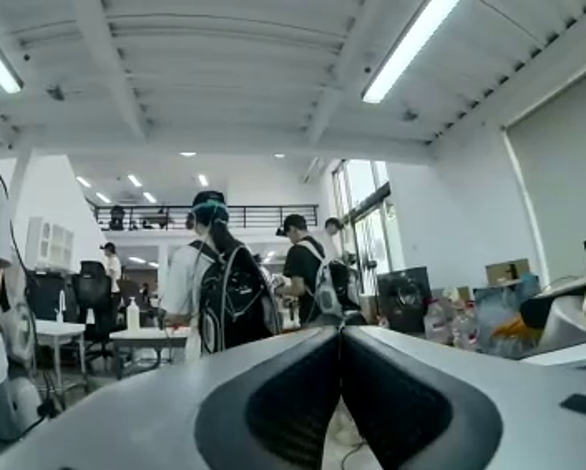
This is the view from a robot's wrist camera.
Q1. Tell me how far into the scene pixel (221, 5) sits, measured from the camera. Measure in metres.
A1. roughly 1.237 metres

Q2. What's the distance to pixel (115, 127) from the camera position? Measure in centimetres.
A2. roughly 229.4 centimetres

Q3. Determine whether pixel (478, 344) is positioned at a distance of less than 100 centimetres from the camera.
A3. no

